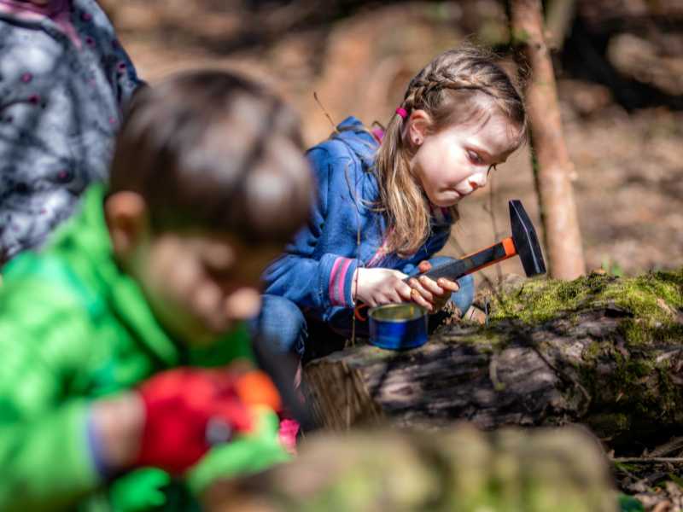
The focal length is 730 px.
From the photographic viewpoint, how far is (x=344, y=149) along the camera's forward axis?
2871mm

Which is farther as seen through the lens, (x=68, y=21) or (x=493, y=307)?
(x=493, y=307)

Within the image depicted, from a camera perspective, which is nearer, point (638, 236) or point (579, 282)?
point (579, 282)

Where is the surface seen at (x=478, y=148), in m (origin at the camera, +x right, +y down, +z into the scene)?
(0.49, -0.38, 2.60)

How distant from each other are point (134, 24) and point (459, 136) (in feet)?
24.9

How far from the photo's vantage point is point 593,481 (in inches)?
50.3

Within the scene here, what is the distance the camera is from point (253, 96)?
132 cm

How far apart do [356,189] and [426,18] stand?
5.52 m

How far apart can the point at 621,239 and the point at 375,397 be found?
3622 mm

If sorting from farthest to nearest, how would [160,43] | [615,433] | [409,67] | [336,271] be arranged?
[160,43] → [409,67] → [336,271] → [615,433]

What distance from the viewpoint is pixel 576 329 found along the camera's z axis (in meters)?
2.32

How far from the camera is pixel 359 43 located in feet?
25.3

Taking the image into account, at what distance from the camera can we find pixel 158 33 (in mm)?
8836

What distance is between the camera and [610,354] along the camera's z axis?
226 centimetres

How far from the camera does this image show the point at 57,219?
84.3 inches

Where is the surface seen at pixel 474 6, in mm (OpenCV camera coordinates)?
(1434, -2697, 7906)

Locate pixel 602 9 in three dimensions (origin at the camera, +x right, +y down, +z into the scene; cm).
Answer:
(277, -262, 778)

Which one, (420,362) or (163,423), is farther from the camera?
(420,362)

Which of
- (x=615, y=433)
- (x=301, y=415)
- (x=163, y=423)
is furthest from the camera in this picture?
(x=615, y=433)

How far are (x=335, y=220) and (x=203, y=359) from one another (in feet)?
4.60

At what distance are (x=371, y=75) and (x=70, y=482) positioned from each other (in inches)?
248

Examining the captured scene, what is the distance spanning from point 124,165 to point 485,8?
7.25m

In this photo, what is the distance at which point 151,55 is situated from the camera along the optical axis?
318 inches
